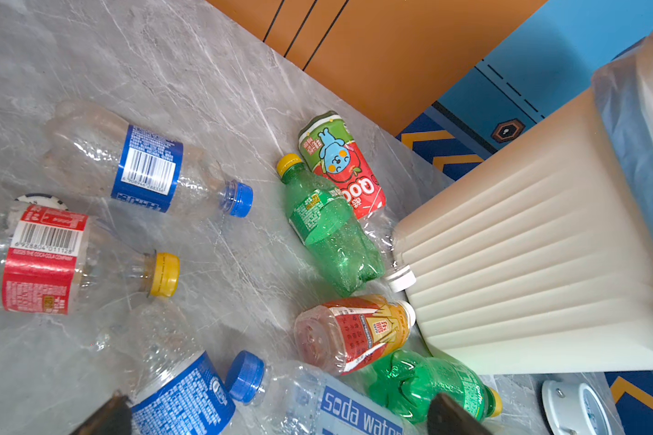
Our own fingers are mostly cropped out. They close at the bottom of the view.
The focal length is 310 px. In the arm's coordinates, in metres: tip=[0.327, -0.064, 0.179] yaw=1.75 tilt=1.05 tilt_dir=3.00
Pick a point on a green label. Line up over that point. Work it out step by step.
Green label: pixel (305, 217)
Where the gripper would land: (181, 418)
Error right in the image ~ 0.103 m
Error up in the image ~ 0.167 m
Image right, in the arm's axes = (cos(yaw), sin(yaw)) = (cos(1.75), sin(1.75)) = (-0.178, 0.984)
Image up, in the arm's axes = (-sin(yaw), cos(yaw)) = (-0.984, -0.178)
Move = error right * image right + error up * image up = 0.103 * (-0.178, 0.984) + 0.167 * (-0.984, -0.178) = (-0.183, 0.072) m
Target = tip + move = (0.327, -0.064) + (-0.183, 0.072) = (0.144, 0.008) m
Length of the move = sqrt((-0.183)**2 + 0.072**2) = 0.197 m
Already lined up (within 0.02 m)? 0.197 >= 0.02, so no
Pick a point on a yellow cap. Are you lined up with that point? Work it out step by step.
Yellow cap: pixel (167, 266)
Where the gripper would land: (181, 418)
Error right in the image ~ -0.020 m
Error up in the image ~ 0.089 m
Image right, in the arm's axes = (cos(yaw), sin(yaw)) = (cos(1.75), sin(1.75)) = (-0.178, 0.984)
Image up, in the arm's axes = (-sin(yaw), cos(yaw)) = (-0.984, -0.178)
Move = error right * image right + error up * image up = -0.020 * (-0.178, 0.984) + 0.089 * (-0.984, -0.178) = (-0.084, -0.036) m
Target = tip + move = (0.327, -0.064) + (-0.084, -0.036) = (0.243, -0.100) m
Length of the move = sqrt((-0.084)**2 + (-0.036)**2) = 0.091 m
Lined up (within 0.02 m)? 0.091 >= 0.02, so no
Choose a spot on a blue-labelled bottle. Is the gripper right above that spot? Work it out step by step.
Blue-labelled bottle: pixel (106, 158)
Where the gripper would land: (181, 418)
Error right in the image ~ -0.075 m
Error up in the image ~ 0.149 m
Image right, in the arm's axes = (cos(yaw), sin(yaw)) = (cos(1.75), sin(1.75)) = (-0.178, 0.984)
Image up, in the arm's axes = (-sin(yaw), cos(yaw)) = (-0.984, -0.178)
Move = error right * image right + error up * image up = -0.075 * (-0.178, 0.984) + 0.149 * (-0.984, -0.178) = (-0.133, -0.100) m
Target = tip + move = (0.327, -0.064) + (-0.133, -0.100) = (0.194, -0.164) m
Length of the move = sqrt((-0.133)**2 + (-0.100)**2) = 0.166 m
Lined up (within 0.02 m)? 0.166 >= 0.02, so no
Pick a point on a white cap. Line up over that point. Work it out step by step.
White cap: pixel (400, 279)
Where the gripper would land: (181, 418)
Error right in the image ~ 0.226 m
Error up in the image ~ 0.127 m
Image right, in the arm's axes = (cos(yaw), sin(yaw)) = (cos(1.75), sin(1.75)) = (-0.178, 0.984)
Image up, in the arm's axes = (-sin(yaw), cos(yaw)) = (-0.984, -0.178)
Move = error right * image right + error up * image up = 0.226 * (-0.178, 0.984) + 0.127 * (-0.984, -0.178) = (-0.165, 0.200) m
Target = tip + move = (0.327, -0.064) + (-0.165, 0.200) = (0.162, 0.136) m
Length of the move = sqrt((-0.165)**2 + 0.200**2) = 0.259 m
Already lined up (within 0.02 m)? 0.259 >= 0.02, so no
